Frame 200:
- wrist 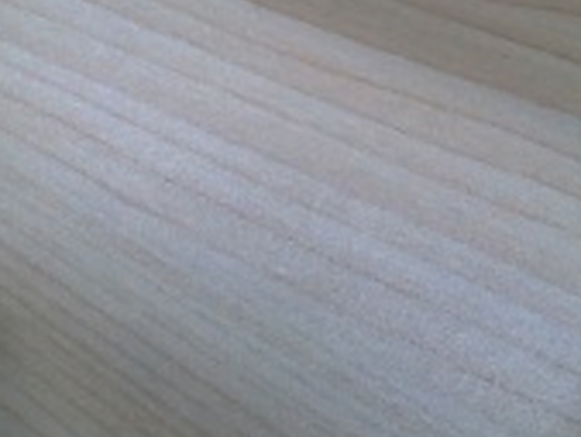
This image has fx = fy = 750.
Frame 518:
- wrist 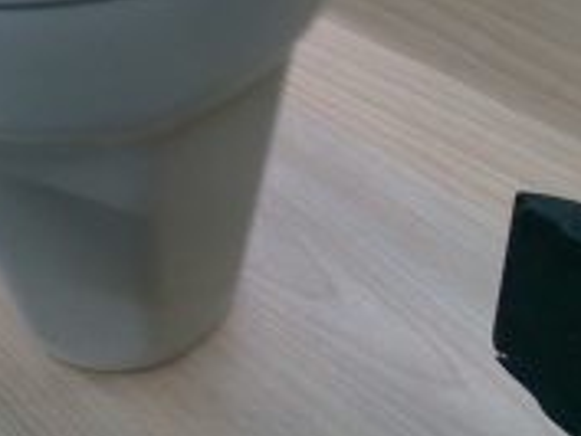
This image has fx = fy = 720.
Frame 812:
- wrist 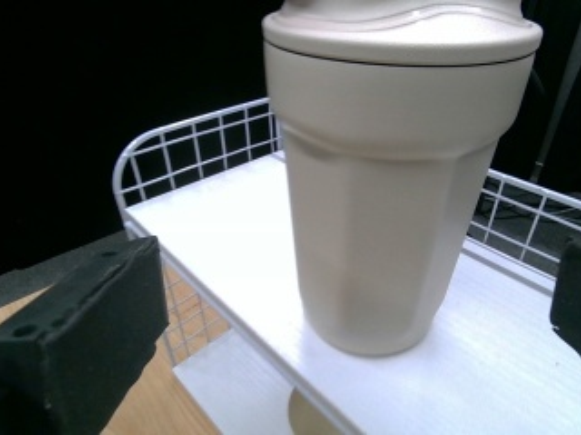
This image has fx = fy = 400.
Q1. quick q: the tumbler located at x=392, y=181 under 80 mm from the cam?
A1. no

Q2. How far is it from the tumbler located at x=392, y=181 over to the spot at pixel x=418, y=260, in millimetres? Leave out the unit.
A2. 37

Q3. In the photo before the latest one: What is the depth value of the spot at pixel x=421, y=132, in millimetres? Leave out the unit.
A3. 252

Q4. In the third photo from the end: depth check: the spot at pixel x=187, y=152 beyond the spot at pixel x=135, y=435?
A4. yes

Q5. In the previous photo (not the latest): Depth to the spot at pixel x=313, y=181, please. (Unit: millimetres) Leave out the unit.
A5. 235

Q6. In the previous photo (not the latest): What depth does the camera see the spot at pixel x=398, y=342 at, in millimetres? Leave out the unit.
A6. 208

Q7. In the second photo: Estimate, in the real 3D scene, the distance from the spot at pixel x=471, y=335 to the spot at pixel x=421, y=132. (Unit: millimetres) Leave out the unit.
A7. 73

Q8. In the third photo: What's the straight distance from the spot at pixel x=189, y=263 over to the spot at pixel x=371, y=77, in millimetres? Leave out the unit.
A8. 177

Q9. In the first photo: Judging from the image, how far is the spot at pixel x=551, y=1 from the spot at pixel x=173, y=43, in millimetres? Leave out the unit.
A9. 67

